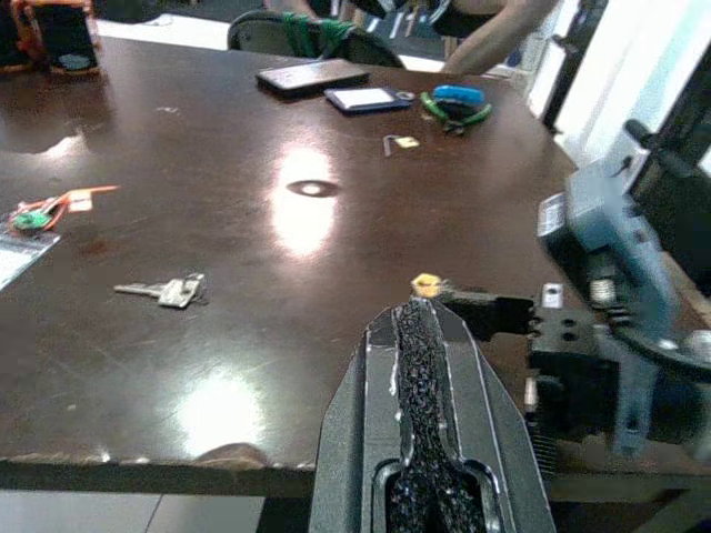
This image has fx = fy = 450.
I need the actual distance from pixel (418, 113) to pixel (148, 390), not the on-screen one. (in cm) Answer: 50.6
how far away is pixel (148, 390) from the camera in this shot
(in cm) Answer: 24.7
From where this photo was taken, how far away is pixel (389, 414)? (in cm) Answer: 7.2
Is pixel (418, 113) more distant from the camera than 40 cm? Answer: yes
